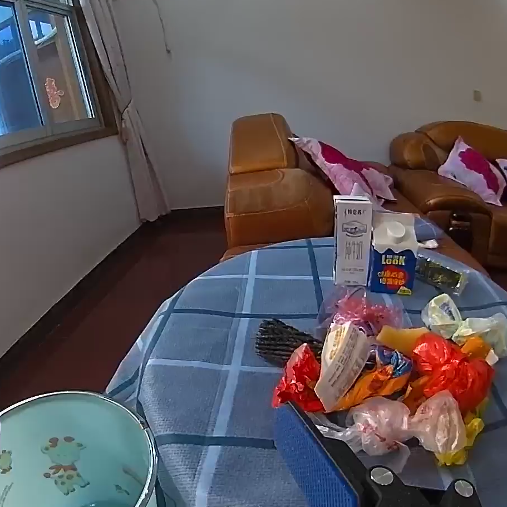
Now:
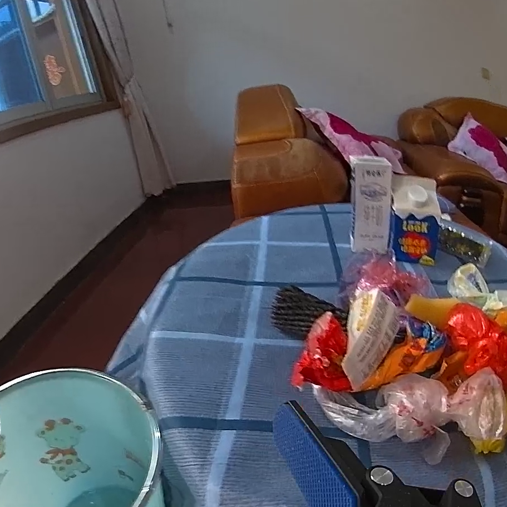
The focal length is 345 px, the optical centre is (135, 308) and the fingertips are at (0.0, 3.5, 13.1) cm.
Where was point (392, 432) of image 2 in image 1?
[359, 447]
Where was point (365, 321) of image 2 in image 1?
[337, 351]
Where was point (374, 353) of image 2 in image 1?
[345, 379]
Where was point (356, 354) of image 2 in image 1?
[327, 380]
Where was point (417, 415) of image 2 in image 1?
[380, 432]
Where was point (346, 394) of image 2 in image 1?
[320, 414]
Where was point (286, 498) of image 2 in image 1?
[264, 502]
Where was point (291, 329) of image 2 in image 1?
[273, 357]
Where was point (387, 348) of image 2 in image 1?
[357, 374]
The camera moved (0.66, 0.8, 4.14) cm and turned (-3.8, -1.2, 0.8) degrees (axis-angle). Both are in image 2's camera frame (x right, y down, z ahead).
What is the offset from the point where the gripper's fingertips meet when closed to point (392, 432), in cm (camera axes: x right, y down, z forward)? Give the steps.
Same point in image 1: (359, 447)
Lens distortion: too large to triangulate
Depth by eye ≈ 17.4 cm
Right of the camera ≈ 17.5 cm
Down from the camera ≈ 8.4 cm
From the fingertips = (right, down, depth) - fingertips = (17.5, 8.4, 17.4) - (0.0, 3.5, 13.1) = (17.5, 4.9, 4.3) cm
Between the fingers? no
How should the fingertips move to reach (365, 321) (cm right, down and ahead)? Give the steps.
Same point in image 1: (337, 351)
Lens distortion: too large to triangulate
Depth by eye ≈ 22.1 cm
Right of the camera ≈ 17.7 cm
Down from the camera ≈ 1.0 cm
From the fingertips = (right, down, depth) - fingertips = (17.7, 1.0, 22.1) - (0.0, 3.5, 13.1) = (17.7, -2.5, 9.0) cm
Between the fingers? no
